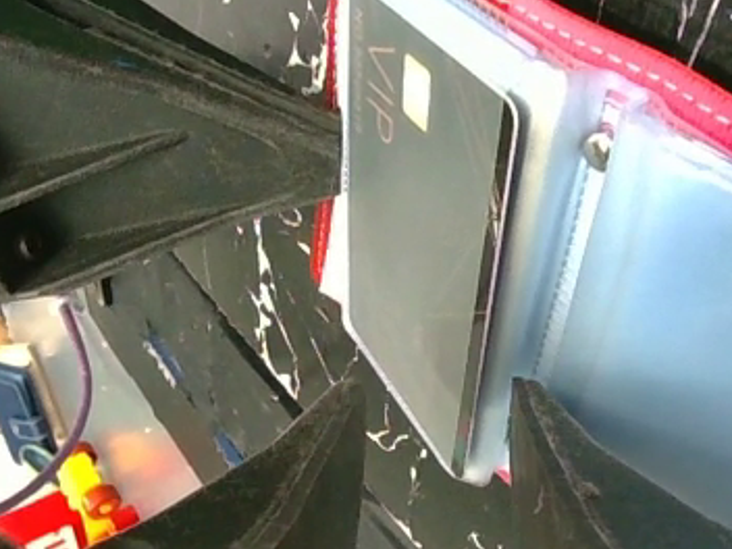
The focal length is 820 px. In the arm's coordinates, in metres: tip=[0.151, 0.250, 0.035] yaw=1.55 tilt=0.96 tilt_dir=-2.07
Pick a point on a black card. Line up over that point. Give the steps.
Black card: pixel (431, 138)
Spot straight below the gripper: (467, 385)
Error right in the picture ~ -0.009 m
Error up in the picture ~ 0.045 m
Picture right, in the arm's axes = (cos(yaw), sin(yaw)) = (cos(1.55), sin(1.55)) = (0.021, 1.000)
Picture up, in the arm's axes = (-sin(yaw), cos(yaw)) = (-1.000, 0.021)
Move = error right * picture right + error up * picture up = -0.009 * (0.021, 1.000) + 0.045 * (-1.000, 0.021) = (-0.045, -0.008) m
New position = tip + move = (0.151, 0.250) + (-0.045, -0.008) = (0.106, 0.242) m
Length of the move = sqrt((-0.045)**2 + (-0.008)**2) = 0.046 m
Lined up before moving (within 0.02 m)? 0.046 >= 0.02, so no
